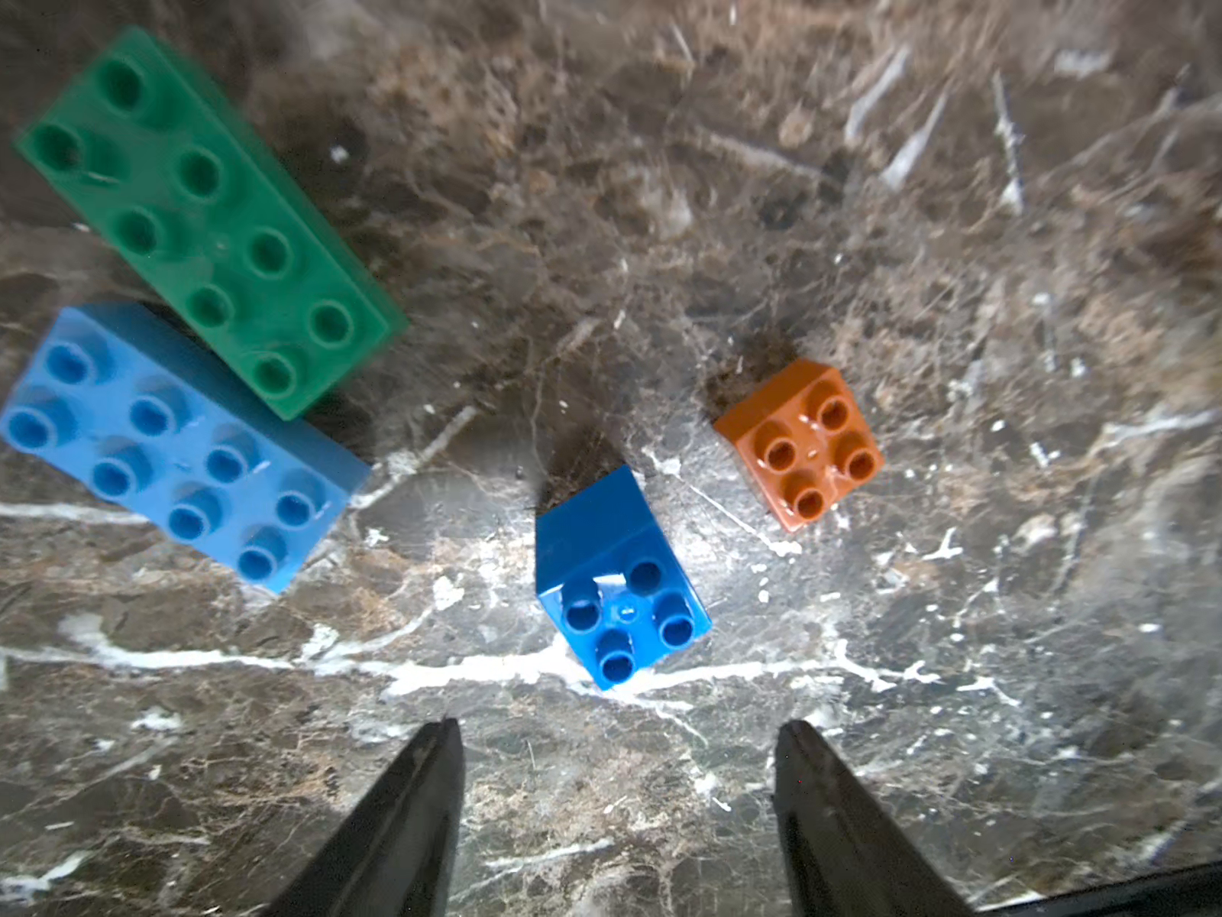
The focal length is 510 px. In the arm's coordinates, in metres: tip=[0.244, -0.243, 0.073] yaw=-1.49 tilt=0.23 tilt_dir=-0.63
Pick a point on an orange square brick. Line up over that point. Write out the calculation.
Orange square brick: at (800, 437)
Spot straight below the gripper: (597, 658)
Error right in the picture ≈ 0.057 m
Error up in the picture ≈ 0.042 m
Picture right, in the arm's axes = (cos(yaw), sin(yaw)) = (cos(-1.49), sin(-1.49)) = (0.081, -0.997)
Picture up, in the arm's axes = (-sin(yaw), cos(yaw)) = (0.997, 0.081)
Move = error right · picture right + error up · picture up = 0.057 · (0.081, -0.997) + 0.042 · (0.997, 0.081) = (0.046, -0.053) m
Target = tip + move = (0.244, -0.243) + (0.046, -0.053) = (0.290, -0.296) m
Length of the move = √(0.046² + (-0.053)²) = 0.070 m
Lined up to begin with (within 0.02 m)? 0.070 ≥ 0.02, so no
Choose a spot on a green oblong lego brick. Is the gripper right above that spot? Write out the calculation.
Green oblong lego brick: at (143, 147)
Spot straight below the gripper: (597, 658)
Error right in the picture ≈ -0.081 m
Error up in the picture ≈ 0.101 m
Picture right, in the arm's axes = (cos(yaw), sin(yaw)) = (cos(-1.49), sin(-1.49)) = (0.081, -0.997)
Picture up, in the arm's axes = (-sin(yaw), cos(yaw)) = (0.997, 0.081)
Move = error right · picture right + error up · picture up = -0.081 · (0.081, -0.997) + 0.101 · (0.997, 0.081) = (0.094, 0.089) m
Target = tip + move = (0.244, -0.243) + (0.094, 0.089) = (0.338, -0.154) m
Length of the move = √(0.094² + 0.089²) = 0.129 m
Lined up (within 0.02 m)? 0.129 ≥ 0.02, so no
